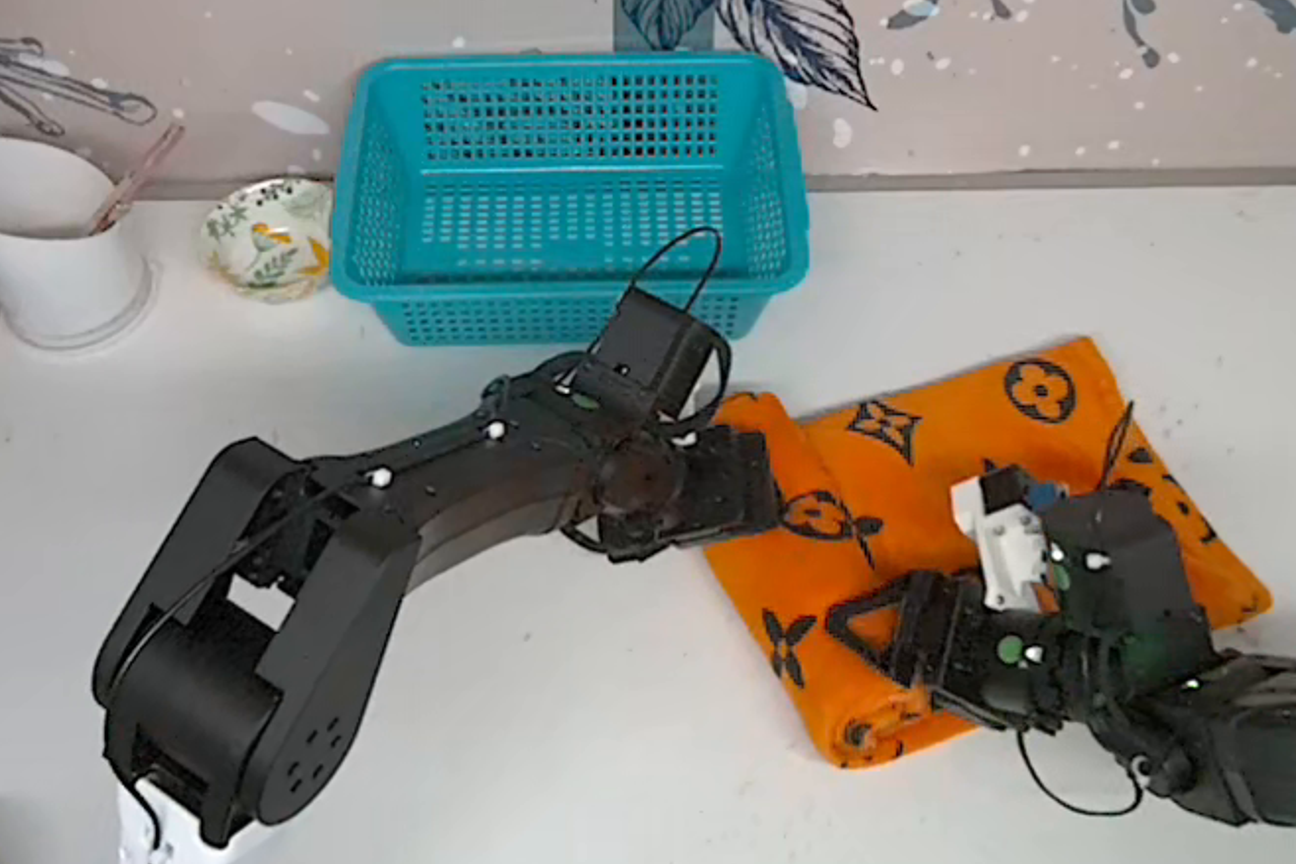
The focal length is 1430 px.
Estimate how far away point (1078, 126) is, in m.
1.253
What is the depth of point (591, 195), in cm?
123.6
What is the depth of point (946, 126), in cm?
125.4
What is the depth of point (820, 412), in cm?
106.9
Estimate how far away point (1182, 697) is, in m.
0.689
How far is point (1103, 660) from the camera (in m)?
0.727
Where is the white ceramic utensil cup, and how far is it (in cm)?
(46, 225), 110.8 cm
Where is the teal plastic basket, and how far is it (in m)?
(479, 199), 1.235 m
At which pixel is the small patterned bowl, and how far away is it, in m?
(272, 241), 1.179 m
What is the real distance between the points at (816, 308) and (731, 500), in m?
0.282
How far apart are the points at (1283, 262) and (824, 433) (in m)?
0.458
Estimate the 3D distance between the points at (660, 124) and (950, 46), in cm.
25.3
